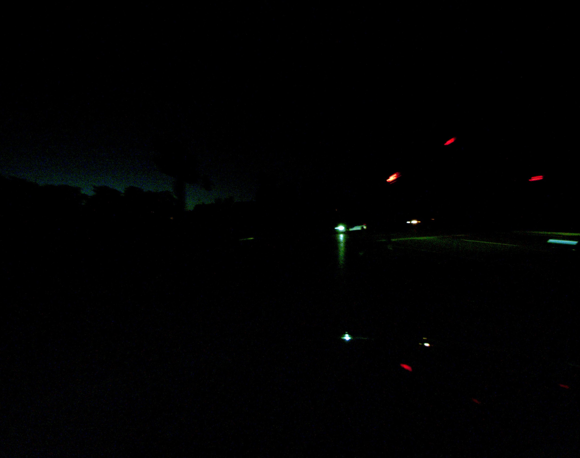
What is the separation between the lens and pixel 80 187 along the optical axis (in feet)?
135

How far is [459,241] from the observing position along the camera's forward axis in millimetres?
12604

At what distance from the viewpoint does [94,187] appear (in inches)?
1477

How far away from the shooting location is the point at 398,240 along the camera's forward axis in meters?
15.1

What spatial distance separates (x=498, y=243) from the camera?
35.7 feet

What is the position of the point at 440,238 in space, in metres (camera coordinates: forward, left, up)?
(14.36, -10.51, -0.53)

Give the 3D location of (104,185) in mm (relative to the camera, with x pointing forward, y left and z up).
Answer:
(40417, 37069, 9017)

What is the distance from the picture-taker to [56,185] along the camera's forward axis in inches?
1574

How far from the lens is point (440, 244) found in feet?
39.0

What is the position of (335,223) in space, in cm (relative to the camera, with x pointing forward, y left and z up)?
(4044, -890, 146)

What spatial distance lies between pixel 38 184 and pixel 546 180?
237ft

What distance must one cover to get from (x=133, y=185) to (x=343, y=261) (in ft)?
250

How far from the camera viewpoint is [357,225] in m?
26.8

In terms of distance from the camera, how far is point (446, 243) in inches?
481
